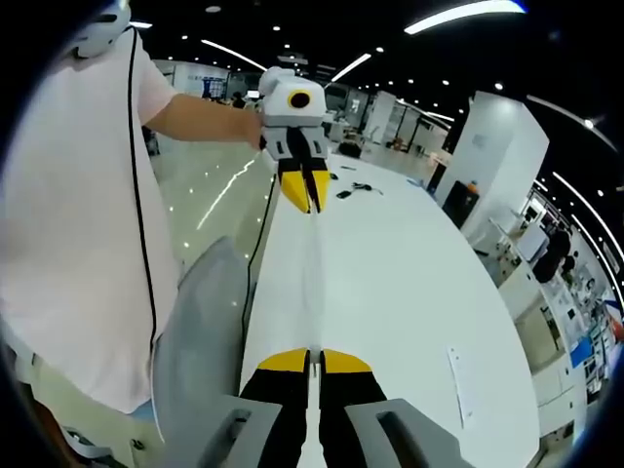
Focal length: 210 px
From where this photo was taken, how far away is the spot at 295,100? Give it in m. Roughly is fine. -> 0.19 meters
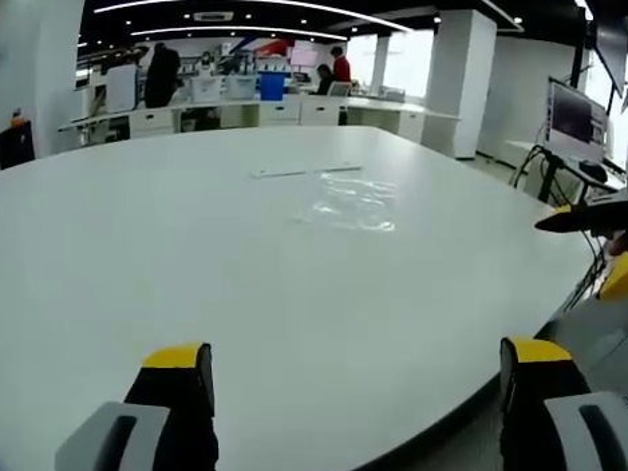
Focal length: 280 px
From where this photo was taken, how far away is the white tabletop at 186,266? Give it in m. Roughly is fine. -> 0.34 meters
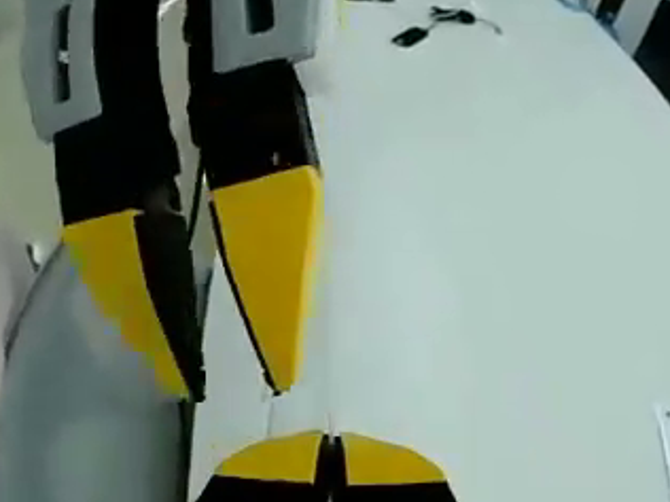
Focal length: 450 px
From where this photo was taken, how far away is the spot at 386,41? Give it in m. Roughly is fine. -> 0.87 meters
